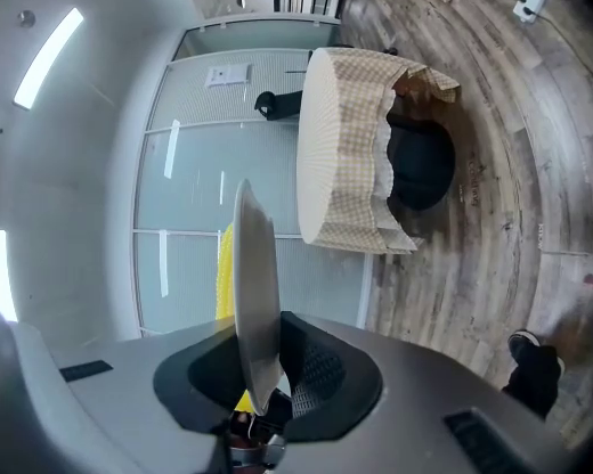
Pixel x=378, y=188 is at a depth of 49.0 cm.
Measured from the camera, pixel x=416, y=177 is 96.9 cm away.
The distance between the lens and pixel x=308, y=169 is 86.3 cm.
